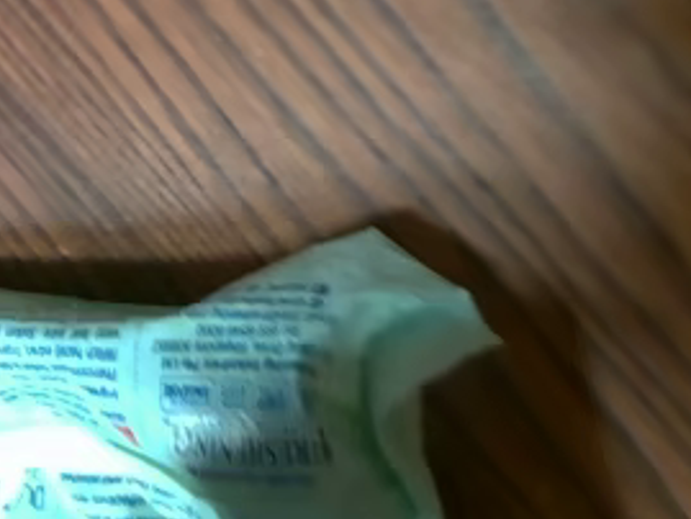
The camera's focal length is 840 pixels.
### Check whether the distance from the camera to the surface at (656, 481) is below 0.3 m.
Yes.

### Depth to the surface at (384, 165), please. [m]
Approximately 0.120 m.

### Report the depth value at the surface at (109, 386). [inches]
Approximately 4.5 in.

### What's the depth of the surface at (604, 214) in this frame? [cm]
Approximately 11.1 cm.

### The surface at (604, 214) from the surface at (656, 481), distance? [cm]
Approximately 4.1 cm.

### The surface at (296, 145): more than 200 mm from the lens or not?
No.

